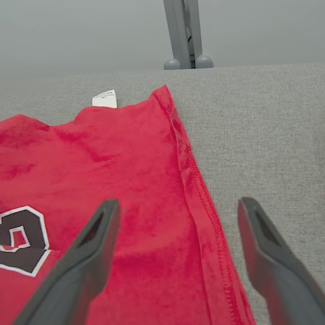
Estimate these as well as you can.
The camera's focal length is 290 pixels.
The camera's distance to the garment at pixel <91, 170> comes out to 0.249 m.
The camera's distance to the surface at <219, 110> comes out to 0.287 m.
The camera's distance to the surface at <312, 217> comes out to 0.188 m.
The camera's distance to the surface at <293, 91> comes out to 0.293 m.
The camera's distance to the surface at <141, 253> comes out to 0.187 m.
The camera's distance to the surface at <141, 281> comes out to 0.181 m.
